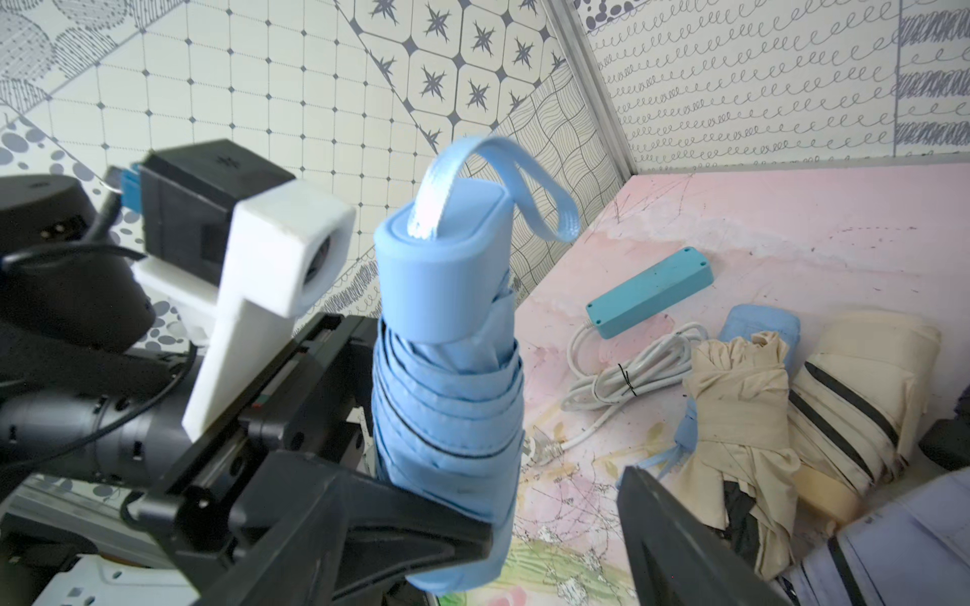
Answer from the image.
Distance from the jaw tips to the teal power strip near x=650, y=293 along the approach axis in m? 0.346
sideways move needed to align with the teal power strip near x=650, y=293 in m? Count left as positive. -0.223
